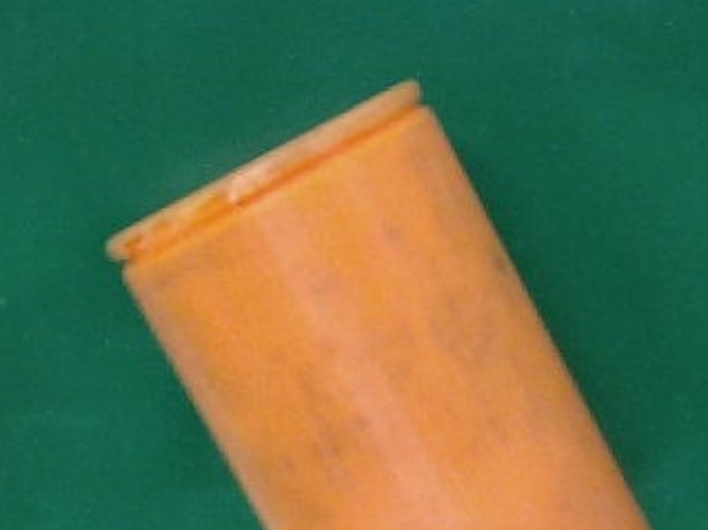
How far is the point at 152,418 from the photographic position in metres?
0.159

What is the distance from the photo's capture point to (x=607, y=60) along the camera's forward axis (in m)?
0.149

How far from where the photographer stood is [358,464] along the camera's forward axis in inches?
5.37

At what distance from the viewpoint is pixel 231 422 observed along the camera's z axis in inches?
5.54

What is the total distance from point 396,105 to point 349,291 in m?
0.029

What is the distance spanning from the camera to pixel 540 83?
0.491 feet

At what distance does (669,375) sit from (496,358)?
0.109 feet

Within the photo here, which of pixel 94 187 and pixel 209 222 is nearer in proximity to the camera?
pixel 209 222

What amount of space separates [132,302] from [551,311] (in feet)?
0.207

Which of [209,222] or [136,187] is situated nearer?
[209,222]

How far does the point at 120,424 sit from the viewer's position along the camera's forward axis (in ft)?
0.522

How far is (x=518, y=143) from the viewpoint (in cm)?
15.1

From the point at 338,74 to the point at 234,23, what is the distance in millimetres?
17

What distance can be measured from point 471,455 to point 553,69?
56 millimetres

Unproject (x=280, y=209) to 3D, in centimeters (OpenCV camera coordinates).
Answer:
(-0.9, -0.7, 13.0)

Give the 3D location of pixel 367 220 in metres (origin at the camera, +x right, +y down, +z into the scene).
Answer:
(0.002, -0.006, 0.133)

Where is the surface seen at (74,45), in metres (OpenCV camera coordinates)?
(-0.041, -0.032, 0.149)

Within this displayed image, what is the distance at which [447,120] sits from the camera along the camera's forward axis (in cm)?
15.1

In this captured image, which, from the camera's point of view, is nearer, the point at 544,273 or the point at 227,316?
the point at 227,316

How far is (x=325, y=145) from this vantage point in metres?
0.134

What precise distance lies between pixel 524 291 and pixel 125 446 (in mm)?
65
